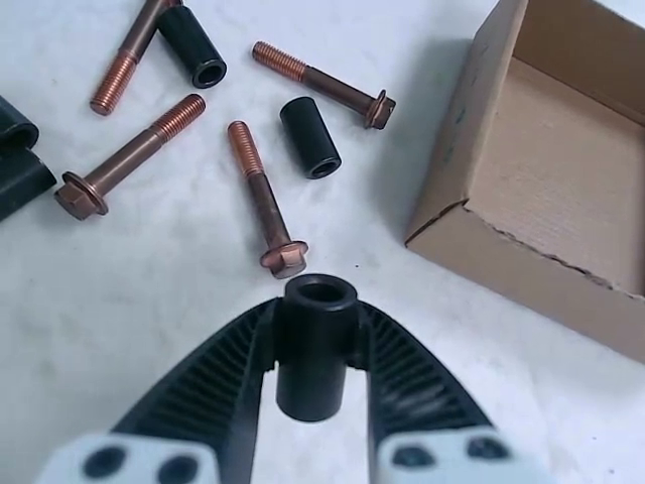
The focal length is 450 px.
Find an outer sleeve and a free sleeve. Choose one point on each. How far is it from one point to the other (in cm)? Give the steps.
Outer sleeve: at (191, 46), depth ≈ 20.2 cm
Free sleeve: at (311, 136), depth ≈ 20.3 cm
Offset in the image plane ≈ 6.6 cm
Depth offset = 20.3 − 20.2 = 0.1 cm
Straight-line distance = √(offset in the image plane² + depth offset²) = √(6.6² + 0.1²) = 6.6 cm
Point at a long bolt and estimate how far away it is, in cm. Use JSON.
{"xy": [126, 156], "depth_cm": 18.3}
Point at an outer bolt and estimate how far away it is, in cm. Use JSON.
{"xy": [132, 50], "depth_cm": 20.1}
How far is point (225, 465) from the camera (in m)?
0.08
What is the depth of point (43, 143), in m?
0.19
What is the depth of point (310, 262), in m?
0.20
